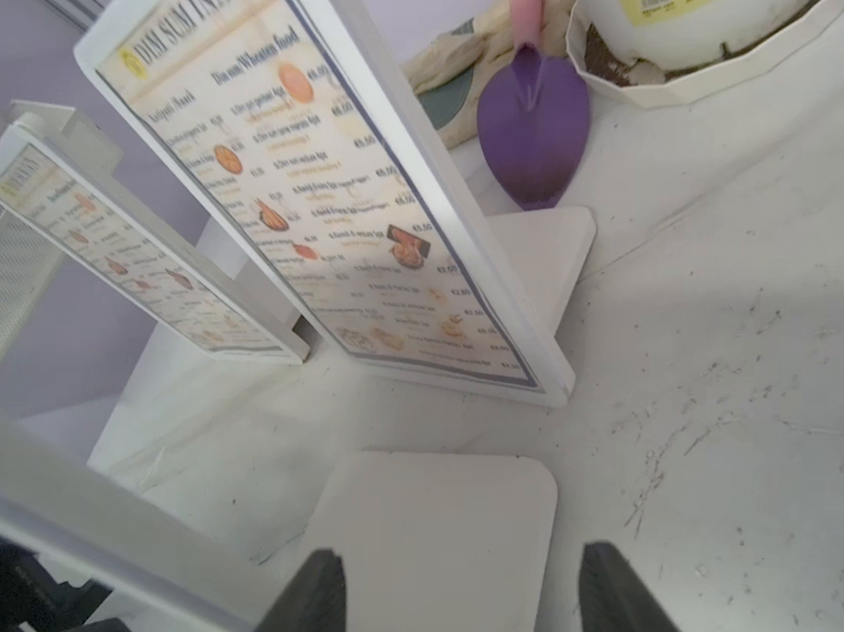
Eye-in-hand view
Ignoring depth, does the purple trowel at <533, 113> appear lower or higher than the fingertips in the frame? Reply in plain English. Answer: The purple trowel at <533, 113> is higher in the frame.
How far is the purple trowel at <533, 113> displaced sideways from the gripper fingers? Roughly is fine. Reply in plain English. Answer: Compared with the fingertips, the purple trowel at <533, 113> sits off to the side by 2 inches right.
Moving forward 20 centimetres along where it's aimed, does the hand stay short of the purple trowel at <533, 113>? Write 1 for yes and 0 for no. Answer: 1
